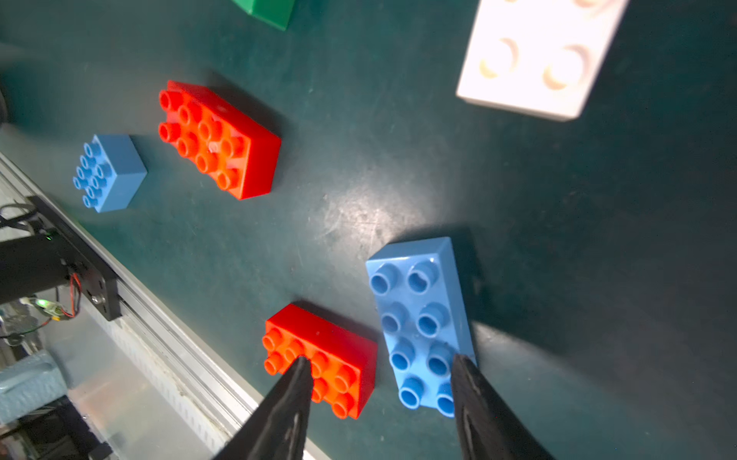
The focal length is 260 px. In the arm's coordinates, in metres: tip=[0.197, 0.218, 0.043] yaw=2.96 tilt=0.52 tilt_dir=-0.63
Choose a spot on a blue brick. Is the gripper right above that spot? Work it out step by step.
Blue brick: at (419, 319)
Going straight down, the gripper lands at: (399, 349)
Gap right in the picture ≈ 0.008 m
Gap up in the picture ≈ 0.017 m
Picture right, in the arm's axes = (cos(yaw), sin(yaw)) = (cos(2.96), sin(2.96)) = (-0.984, 0.181)
Picture up, in the arm's axes = (-sin(yaw), cos(yaw)) = (-0.181, -0.984)
Move = gap right × picture right + gap up × picture up = 0.008 × (-0.984, 0.181) + 0.017 × (-0.181, -0.984) = (-0.011, -0.015) m
New position = tip + move = (0.197, 0.218) + (-0.011, -0.015) = (0.186, 0.203) m
Distance to move = √((-0.011)² + (-0.015)²) = 0.019 m
Lined up (within 0.02 m)? 0.019 < 0.02, so yes
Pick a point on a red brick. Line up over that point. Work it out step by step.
Red brick: at (323, 359)
Going straight down, the gripper lands at: (399, 349)
Gap right in the picture ≈ -0.042 m
Gap up in the picture ≈ -0.022 m
Picture right, in the arm's axes = (cos(yaw), sin(yaw)) = (cos(2.96), sin(2.96)) = (-0.984, 0.181)
Picture up, in the arm's axes = (-sin(yaw), cos(yaw)) = (-0.181, -0.984)
Move = gap right × picture right + gap up × picture up = -0.042 × (-0.984, 0.181) + (-0.022) × (-0.181, -0.984) = (0.045, 0.014) m
New position = tip + move = (0.197, 0.218) + (0.045, 0.014) = (0.242, 0.232) m
Distance to move = √(0.045² + 0.014²) = 0.047 m
Lined up before the move (within 0.02 m)? 0.047 ≥ 0.02, so no
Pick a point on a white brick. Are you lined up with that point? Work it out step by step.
White brick: at (534, 60)
Going straight down, the gripper lands at: (399, 349)
Gap right in the picture ≈ 0.035 m
Gap up in the picture ≈ 0.098 m
Picture right, in the arm's axes = (cos(yaw), sin(yaw)) = (cos(2.96), sin(2.96)) = (-0.984, 0.181)
Picture up, in the arm's axes = (-sin(yaw), cos(yaw)) = (-0.181, -0.984)
Move = gap right × picture right + gap up × picture up = 0.035 × (-0.984, 0.181) + 0.098 × (-0.181, -0.984) = (-0.052, -0.090) m
New position = tip + move = (0.197, 0.218) + (-0.052, -0.090) = (0.145, 0.128) m
Distance to move = √((-0.052)² + (-0.090)²) = 0.104 m
Lined up (within 0.02 m)? 0.104 ≥ 0.02, so no
